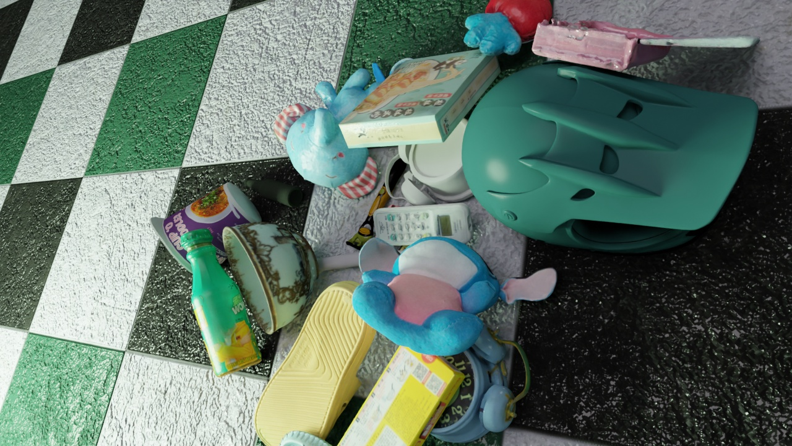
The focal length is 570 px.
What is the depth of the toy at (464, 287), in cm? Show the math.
Opposite edges: (353, 305), (555, 272)
True size ≈ 22.2 cm
Size in the image = √((555 - 353)² + (305 - 272)²) = 205 px
Distance from the camera = focal length · true size / size in the image = 570 · 22.2 / 205 = 61.7 cm
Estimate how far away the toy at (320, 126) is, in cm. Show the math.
Opposite edges: (358, 69), (357, 198)
True size ≈ 18.5 cm
Size in the image = √((358 - 357)² + (198 - 69)²) = 129 px
Distance from the camera = focal length · true size / size in the image = 570 · 18.5 / 129 = 81.7 cm
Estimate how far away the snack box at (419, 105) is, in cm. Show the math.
Opposite edges: (346, 144), (496, 58)
True size ≈ 22.6 cm
Size in the image = √((496 - 346)² + (144 - 58)²) = 173 px
Distance from the camera = focal length · true size / size in the image = 570 · 22.6 / 173 = 74.5 cm
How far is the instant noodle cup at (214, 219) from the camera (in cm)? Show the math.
Opposite edges: (167, 249), (256, 208)
True size ≈ 15.5 cm
Size in the image = √((256 - 167)² + (249 - 208)²) = 98 px
Distance from the camera = focal length · true size / size in the image = 570 · 15.5 / 98 = 90.2 cm
